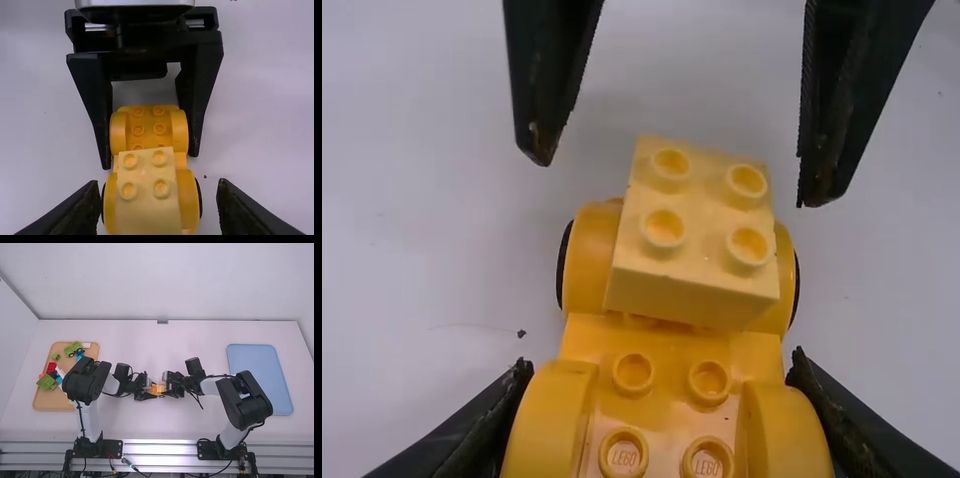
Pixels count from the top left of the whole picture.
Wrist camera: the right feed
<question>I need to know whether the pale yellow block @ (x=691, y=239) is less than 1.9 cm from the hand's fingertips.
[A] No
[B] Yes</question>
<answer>A</answer>
